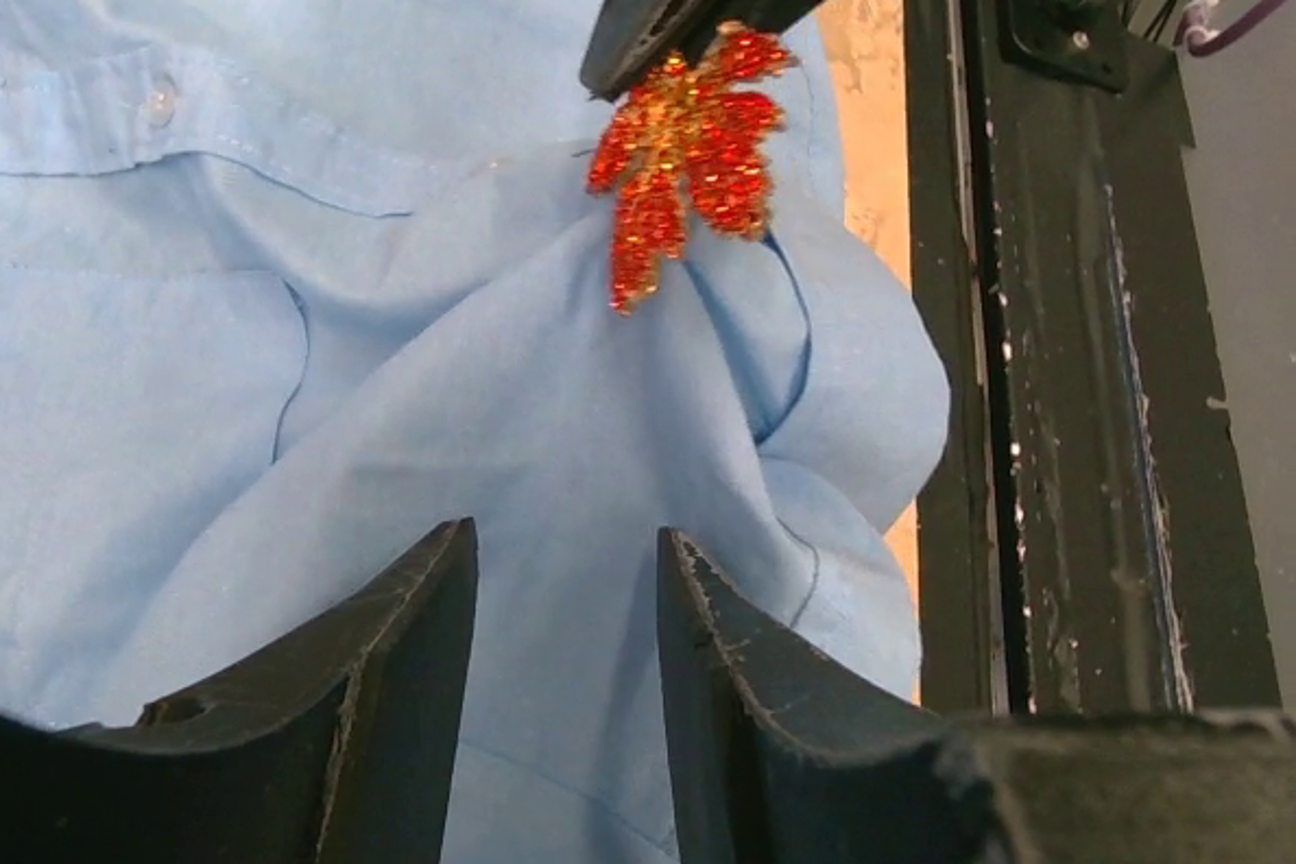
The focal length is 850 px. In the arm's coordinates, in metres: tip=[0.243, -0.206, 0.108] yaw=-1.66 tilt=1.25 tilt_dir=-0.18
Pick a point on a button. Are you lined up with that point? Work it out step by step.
Button: at (158, 105)
Spot straight below the gripper: (534, 575)
Error right in the image ≈ -0.107 m
Error up in the image ≈ 0.145 m
Image right, in the arm's axes = (cos(yaw), sin(yaw)) = (cos(-1.66), sin(-1.66)) = (-0.089, -0.996)
Image up, in the arm's axes = (-sin(yaw), cos(yaw)) = (0.996, -0.089)
Move = error right × image right + error up × image up = -0.107 × (-0.089, -0.996) + 0.145 × (0.996, -0.089) = (0.154, 0.094) m
Goal = tip + move = (0.243, -0.206) + (0.154, 0.094) = (0.397, -0.112) m
Distance to move = √(0.154² + 0.094²) = 0.180 m
Lined up (within 0.02 m)? 0.180 ≥ 0.02, so no
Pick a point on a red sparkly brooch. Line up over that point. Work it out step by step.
Red sparkly brooch: at (688, 127)
Spot straight below the gripper: (534, 575)
Error right in the image ≈ 0.008 m
Error up in the image ≈ 0.054 m
Image right, in the arm's axes = (cos(yaw), sin(yaw)) = (cos(-1.66), sin(-1.66)) = (-0.089, -0.996)
Image up, in the arm's axes = (-sin(yaw), cos(yaw)) = (0.996, -0.089)
Move = error right × image right + error up × image up = 0.008 × (-0.089, -0.996) + 0.054 × (0.996, -0.089) = (0.053, -0.013) m
Goal = tip + move = (0.243, -0.206) + (0.053, -0.013) = (0.296, -0.219) m
Distance to move = √(0.053² + (-0.013)²) = 0.055 m
Lined up before moving (within 0.02 m)? 0.055 ≥ 0.02, so no
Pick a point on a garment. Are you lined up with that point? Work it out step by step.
Garment: at (256, 313)
Spot straight below the gripper: (534, 575)
Error right in the image ≈ -0.070 m
Error up in the image ≈ 0.081 m
Image right, in the arm's axes = (cos(yaw), sin(yaw)) = (cos(-1.66), sin(-1.66)) = (-0.089, -0.996)
Image up, in the arm's axes = (-sin(yaw), cos(yaw)) = (0.996, -0.089)
Move = error right × image right + error up × image up = -0.070 × (-0.089, -0.996) + 0.081 × (0.996, -0.089) = (0.087, 0.063) m
Goal = tip + move = (0.243, -0.206) + (0.087, 0.063) = (0.330, -0.143) m
Distance to move = √(0.087² + 0.063²) = 0.107 m
Lined up (within 0.02 m)? 0.107 ≥ 0.02, so no
